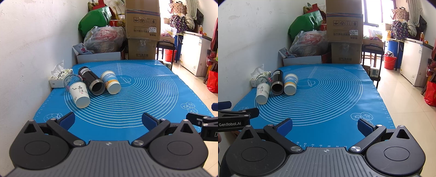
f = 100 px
Input: Looking at this photo, would you say the surface at (110, 38) is nearer to the camera than the tissue box at (59, 77)? (Y/N)
Output: N
Input: What's the camera's distance to the blue mat at (136, 95), in inches?
Output: 14.8
Input: Checking: how far is the blue-and-white paper cup at (111, 82) from my camera right now, in inches?
Output: 14.7
